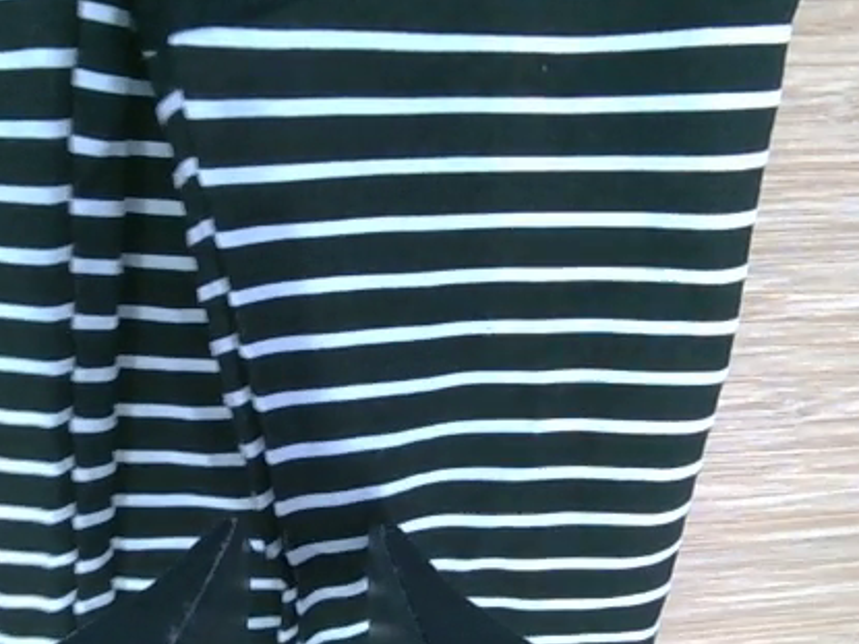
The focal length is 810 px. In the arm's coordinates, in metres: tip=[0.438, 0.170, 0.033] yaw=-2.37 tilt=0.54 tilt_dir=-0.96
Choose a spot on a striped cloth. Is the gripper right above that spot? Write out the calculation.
Striped cloth: at (481, 255)
Where the gripper would land: (300, 524)
Error right in the image ≈ 0.032 m
Error up in the image ≈ 0.050 m
Image right, in the arm's axes = (cos(yaw), sin(yaw)) = (cos(-2.37), sin(-2.37)) = (-0.717, -0.697)
Image up, in the arm's axes = (-sin(yaw), cos(yaw)) = (0.697, -0.717)
Move = error right · image right + error up · image up = 0.032 · (-0.717, -0.697) + 0.050 · (0.697, -0.717) = (0.012, -0.058) m
New position = tip + move = (0.438, 0.170) + (0.012, -0.058) = (0.450, 0.112) m
Length of the move = √(0.012² + (-0.058)²) = 0.059 m
Lined up (within 0.02 m)? 0.059 ≥ 0.02, so no
